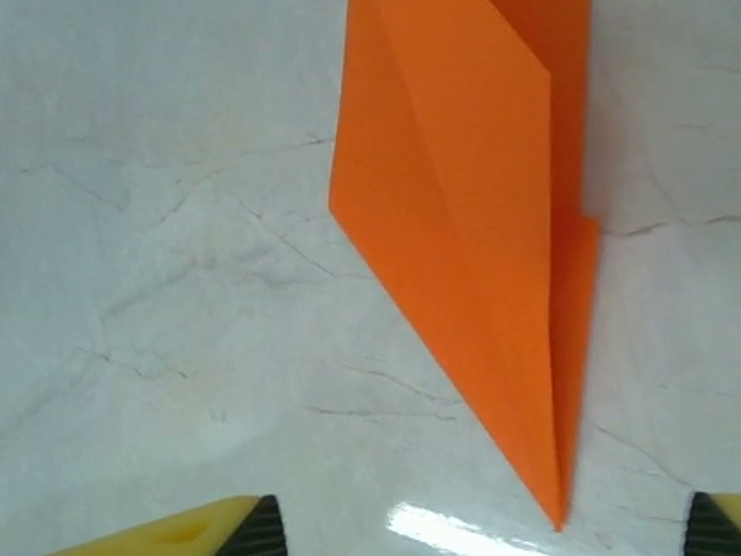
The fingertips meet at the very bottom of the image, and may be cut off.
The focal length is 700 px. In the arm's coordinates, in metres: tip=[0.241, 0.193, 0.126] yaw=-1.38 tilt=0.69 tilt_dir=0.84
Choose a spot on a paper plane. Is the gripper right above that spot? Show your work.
Paper plane: at (464, 194)
Where the gripper would land: (668, 416)
Error right in the image ≈ -0.051 m
Error up in the image ≈ 0.064 m
Image right, in the arm's axes = (cos(yaw), sin(yaw)) = (cos(-1.38), sin(-1.38)) = (0.190, -0.982)
Image up, in the arm's axes = (-sin(yaw), cos(yaw)) = (0.982, 0.190)
Move = error right * image right + error up * image up = -0.051 * (0.190, -0.982) + 0.064 * (0.982, 0.190) = (0.053, 0.062) m
Goal = tip + move = (0.241, 0.193) + (0.053, 0.062) = (0.294, 0.255) m
Distance to move = sqrt(0.053^2 + 0.062^2) = 0.082 m
Lined up (within 0.02 m)? 0.082 >= 0.02, so no
